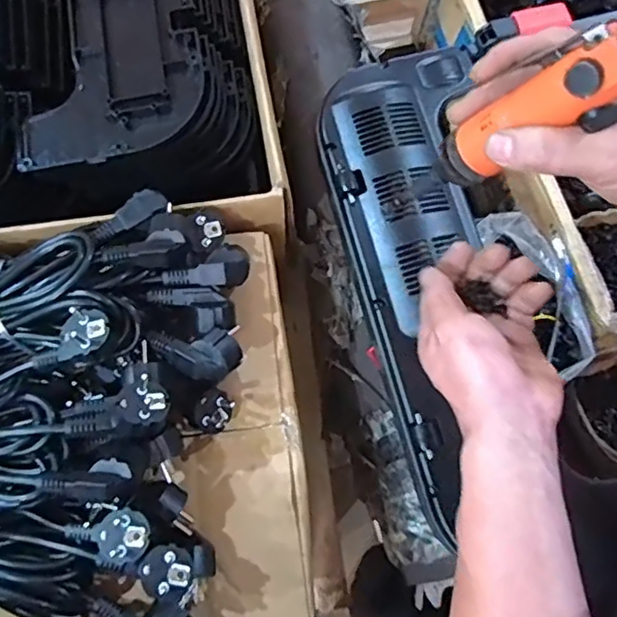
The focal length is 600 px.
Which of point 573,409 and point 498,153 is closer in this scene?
point 498,153

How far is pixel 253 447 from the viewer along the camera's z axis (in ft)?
1.642

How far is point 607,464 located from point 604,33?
49.9 centimetres

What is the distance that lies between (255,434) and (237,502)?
5.5 centimetres

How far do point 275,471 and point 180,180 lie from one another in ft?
0.910

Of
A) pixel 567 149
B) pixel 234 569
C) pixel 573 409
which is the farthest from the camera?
pixel 573 409

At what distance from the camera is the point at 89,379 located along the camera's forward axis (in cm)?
47.0

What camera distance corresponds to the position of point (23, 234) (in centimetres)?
49.9

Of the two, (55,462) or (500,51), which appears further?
(55,462)

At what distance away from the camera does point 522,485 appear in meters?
0.395

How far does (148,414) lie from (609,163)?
0.329 meters

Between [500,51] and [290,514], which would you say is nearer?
[500,51]

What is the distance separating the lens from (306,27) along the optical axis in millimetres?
658

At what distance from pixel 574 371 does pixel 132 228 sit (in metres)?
0.431

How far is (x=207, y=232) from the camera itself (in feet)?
1.634

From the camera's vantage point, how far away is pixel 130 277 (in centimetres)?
46.4

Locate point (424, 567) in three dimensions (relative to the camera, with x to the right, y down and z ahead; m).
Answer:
(0.098, 0.224, 0.547)

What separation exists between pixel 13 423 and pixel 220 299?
0.583ft

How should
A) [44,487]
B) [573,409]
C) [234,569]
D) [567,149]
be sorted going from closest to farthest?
[567,149] → [44,487] → [234,569] → [573,409]

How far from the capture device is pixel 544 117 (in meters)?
0.367

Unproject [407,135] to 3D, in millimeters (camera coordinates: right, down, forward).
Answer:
(92, -166, 574)

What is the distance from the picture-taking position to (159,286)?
0.469 meters

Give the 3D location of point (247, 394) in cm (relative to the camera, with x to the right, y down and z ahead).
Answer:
(-5.3, 7.2, 50.5)
